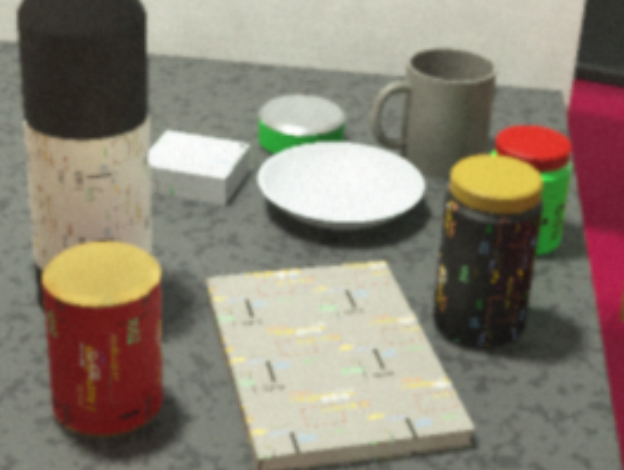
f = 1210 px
- what is distance between the point at [409, 361] and the can at [103, 338]
Use metres. Reply in plain English.
- The distance is about 0.226 m.
- How far from the camera would you say the mug at [440, 110] is? Use metres. Reply in plain English.
- 1.108 m from the camera.
- Estimate the extra distance from the camera to the box at [198, 167] compared with the can at [103, 338]. Use metres. Reply in plain English.
- Approximately 0.316 m.
- What's the camera depth reading for the point at [290, 167]? Use metres. Reply in plain English.
- Its depth is about 1.114 m.
